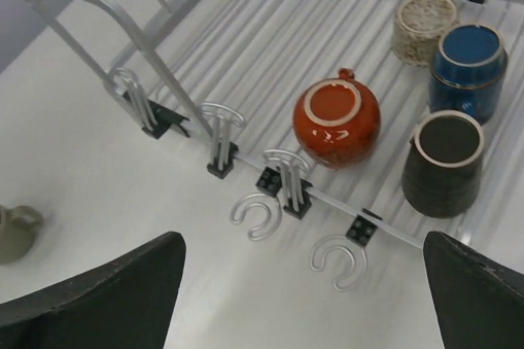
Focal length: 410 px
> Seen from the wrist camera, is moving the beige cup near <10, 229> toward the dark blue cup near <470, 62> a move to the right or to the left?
Right.
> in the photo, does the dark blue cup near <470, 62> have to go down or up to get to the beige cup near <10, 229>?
Down.
